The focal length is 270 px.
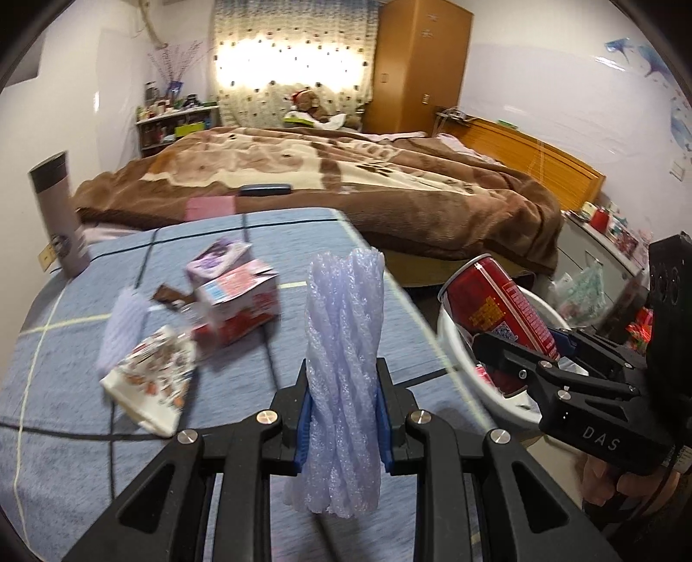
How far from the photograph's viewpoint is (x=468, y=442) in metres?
0.063

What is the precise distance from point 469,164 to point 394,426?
1.401 metres

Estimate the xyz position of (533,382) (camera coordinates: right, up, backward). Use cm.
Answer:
(9.2, -4.0, -9.9)

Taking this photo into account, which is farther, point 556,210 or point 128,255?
point 556,210

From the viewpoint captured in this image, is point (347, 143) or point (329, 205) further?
point (347, 143)

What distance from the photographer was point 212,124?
5.544 feet

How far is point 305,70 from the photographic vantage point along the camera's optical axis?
5.931ft

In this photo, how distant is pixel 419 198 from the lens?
2.256 ft

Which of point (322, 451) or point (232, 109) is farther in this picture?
point (232, 109)

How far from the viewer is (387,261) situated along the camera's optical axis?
2.261 ft

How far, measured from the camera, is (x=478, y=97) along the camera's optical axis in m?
1.439

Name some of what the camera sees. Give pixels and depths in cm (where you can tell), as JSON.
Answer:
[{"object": "upright foam net sleeve", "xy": [344, 376]}, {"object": "white trash bin", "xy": [459, 368], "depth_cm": 24.3}, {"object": "red can", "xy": [498, 311], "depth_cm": 13.5}]

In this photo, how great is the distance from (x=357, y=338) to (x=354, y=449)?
4.2 centimetres

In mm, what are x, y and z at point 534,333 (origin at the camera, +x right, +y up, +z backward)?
(110, -20, -123)

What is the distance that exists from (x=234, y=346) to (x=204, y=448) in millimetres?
183

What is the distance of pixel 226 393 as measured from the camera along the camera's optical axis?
0.197 metres

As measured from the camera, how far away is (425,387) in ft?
0.732

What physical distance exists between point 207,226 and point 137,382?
30.0cm
